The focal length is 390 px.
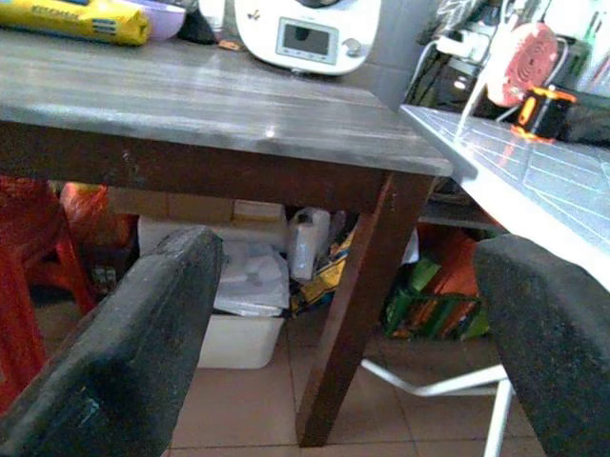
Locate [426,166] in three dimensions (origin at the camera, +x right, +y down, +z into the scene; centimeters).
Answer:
(14.1, -6.8, 45.4)

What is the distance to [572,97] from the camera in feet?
2.25

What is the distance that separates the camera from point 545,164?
55.8cm

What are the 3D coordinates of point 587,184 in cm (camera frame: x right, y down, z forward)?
(36.9, -5.3, 50.4)

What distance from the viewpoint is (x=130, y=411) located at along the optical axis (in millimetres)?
61

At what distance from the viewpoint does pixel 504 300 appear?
0.09 metres

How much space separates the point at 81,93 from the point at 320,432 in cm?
77.7

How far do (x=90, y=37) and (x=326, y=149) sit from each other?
19.70 inches

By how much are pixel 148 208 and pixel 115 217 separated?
111 mm

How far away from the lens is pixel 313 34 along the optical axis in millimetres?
747

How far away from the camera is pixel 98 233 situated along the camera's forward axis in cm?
102.2

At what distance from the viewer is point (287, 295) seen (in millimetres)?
895

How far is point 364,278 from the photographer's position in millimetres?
575

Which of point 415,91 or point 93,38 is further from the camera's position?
point 415,91

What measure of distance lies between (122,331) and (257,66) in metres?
0.78

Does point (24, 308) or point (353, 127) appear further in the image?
point (24, 308)

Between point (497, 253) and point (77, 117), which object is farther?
point (77, 117)

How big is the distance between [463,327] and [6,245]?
109.8 cm

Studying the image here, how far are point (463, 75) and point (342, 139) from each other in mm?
524

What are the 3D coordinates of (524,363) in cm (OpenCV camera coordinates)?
(4.6, 2.9, 8.1)

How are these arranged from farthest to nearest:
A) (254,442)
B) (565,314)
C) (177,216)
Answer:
(177,216) > (254,442) > (565,314)

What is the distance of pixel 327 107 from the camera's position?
577mm

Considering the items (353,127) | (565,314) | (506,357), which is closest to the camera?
(565,314)
